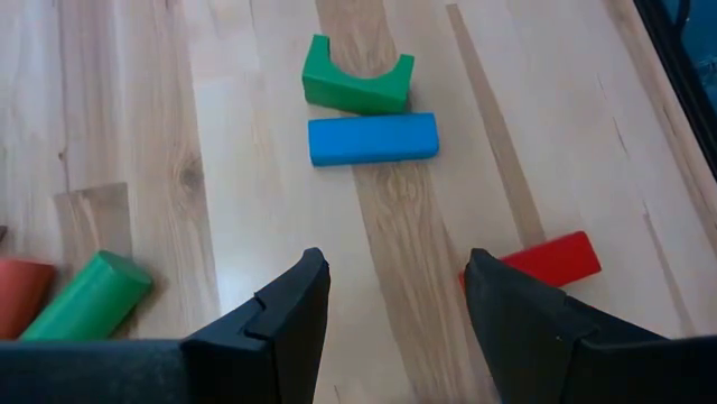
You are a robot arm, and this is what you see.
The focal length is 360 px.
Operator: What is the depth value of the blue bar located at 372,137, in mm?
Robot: About 210 mm.
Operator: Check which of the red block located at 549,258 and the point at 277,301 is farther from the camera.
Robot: The red block located at 549,258.
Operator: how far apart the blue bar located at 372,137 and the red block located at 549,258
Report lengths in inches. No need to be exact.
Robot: About 5 in.
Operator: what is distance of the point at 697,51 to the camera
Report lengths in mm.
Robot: About 257 mm.
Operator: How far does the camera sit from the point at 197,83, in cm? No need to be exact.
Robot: About 23 cm.
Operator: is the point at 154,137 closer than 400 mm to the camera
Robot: Yes.
